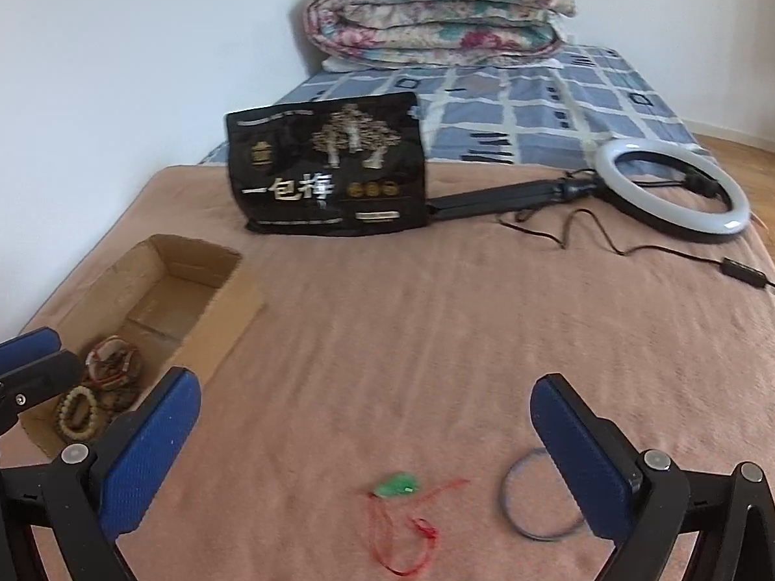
Width-wise, the black printed snack pouch comes in at 15.8 cm.
The distance from the black printed snack pouch located at (334, 167) to the cardboard box located at (183, 300) is 22.7 cm.
The range from the camera to the black printed snack pouch is 44.7 cm.
